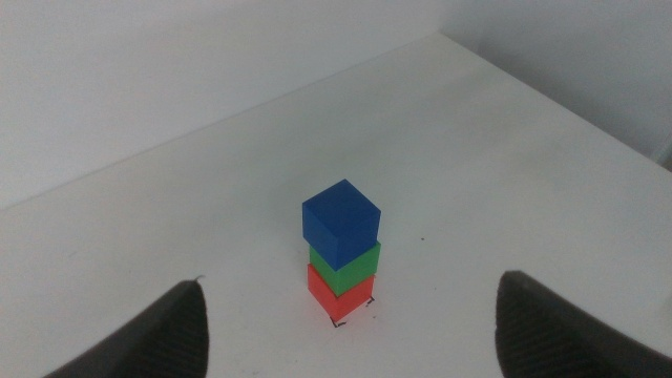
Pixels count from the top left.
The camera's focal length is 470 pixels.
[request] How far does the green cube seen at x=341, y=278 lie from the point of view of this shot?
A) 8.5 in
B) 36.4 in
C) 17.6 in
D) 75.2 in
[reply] C)
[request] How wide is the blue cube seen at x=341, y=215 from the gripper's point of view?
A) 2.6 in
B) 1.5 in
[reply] A)
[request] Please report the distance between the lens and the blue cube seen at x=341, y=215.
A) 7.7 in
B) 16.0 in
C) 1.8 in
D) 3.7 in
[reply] B)
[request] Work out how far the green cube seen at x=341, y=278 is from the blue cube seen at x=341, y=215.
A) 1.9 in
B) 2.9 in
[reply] B)
